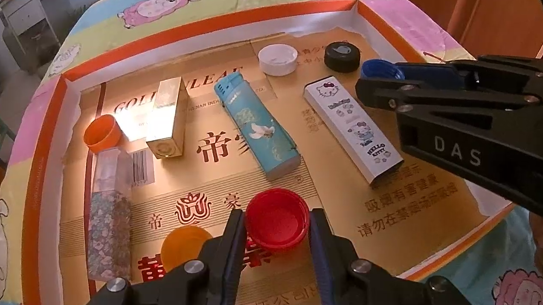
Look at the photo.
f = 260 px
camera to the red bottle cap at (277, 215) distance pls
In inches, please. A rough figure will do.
Maybe 5 in.
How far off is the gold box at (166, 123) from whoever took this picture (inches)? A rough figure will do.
It's 6 in away.
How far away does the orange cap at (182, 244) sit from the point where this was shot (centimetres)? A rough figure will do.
Depth: 12 cm.
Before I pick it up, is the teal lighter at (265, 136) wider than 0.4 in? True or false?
true
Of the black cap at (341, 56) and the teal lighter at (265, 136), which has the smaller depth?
Looks like the teal lighter.
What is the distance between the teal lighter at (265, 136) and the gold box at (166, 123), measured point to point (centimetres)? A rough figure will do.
Around 6 cm.
